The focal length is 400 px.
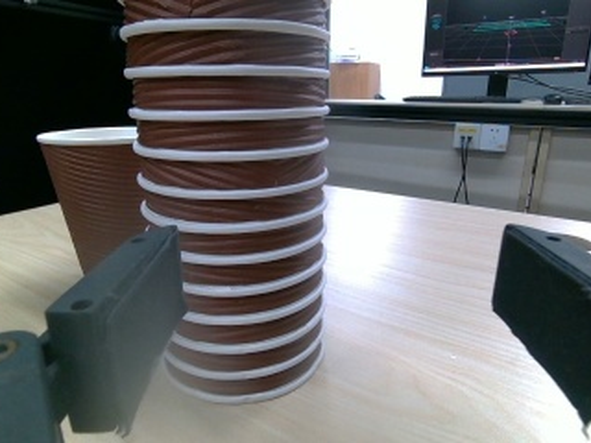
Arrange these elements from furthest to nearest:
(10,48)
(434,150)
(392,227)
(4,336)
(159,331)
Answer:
1. (434,150)
2. (10,48)
3. (392,227)
4. (159,331)
5. (4,336)

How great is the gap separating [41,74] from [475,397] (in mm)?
1369

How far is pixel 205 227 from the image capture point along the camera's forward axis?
0.157m

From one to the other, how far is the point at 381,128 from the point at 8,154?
1206mm

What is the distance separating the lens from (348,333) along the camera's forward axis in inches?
9.32

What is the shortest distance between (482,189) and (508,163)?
0.393 feet

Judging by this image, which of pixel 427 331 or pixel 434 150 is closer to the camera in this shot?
pixel 427 331

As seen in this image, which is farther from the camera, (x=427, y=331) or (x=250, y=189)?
(x=427, y=331)

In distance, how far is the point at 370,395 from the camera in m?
0.187

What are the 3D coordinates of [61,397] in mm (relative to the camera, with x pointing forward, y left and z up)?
(65, 38, -29)

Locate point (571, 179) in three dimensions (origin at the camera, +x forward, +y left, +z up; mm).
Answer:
(1220, -859, 129)

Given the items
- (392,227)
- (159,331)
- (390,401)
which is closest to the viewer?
(159,331)

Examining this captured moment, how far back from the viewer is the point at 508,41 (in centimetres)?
150.3

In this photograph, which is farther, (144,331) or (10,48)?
(10,48)

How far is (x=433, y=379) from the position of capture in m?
0.198

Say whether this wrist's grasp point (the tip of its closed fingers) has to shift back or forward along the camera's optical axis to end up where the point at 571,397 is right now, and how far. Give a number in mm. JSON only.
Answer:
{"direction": "back", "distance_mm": 38}

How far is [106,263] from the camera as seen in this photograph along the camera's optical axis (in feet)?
0.263

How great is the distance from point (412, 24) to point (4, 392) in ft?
11.847

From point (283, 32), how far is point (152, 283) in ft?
0.345

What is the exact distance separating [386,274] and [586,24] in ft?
5.178

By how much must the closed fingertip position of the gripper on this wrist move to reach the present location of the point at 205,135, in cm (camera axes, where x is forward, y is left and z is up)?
(3.6, 4.4, 3.8)

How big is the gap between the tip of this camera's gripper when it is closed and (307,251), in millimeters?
67

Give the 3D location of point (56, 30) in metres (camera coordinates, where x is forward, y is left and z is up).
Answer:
(1.178, 0.697, 0.559)

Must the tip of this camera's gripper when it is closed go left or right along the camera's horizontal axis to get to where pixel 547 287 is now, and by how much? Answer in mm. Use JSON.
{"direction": "right", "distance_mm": 39}

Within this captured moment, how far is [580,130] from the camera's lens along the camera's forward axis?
117.2cm

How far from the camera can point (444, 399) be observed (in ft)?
0.603

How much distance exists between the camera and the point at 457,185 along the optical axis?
4.671 feet
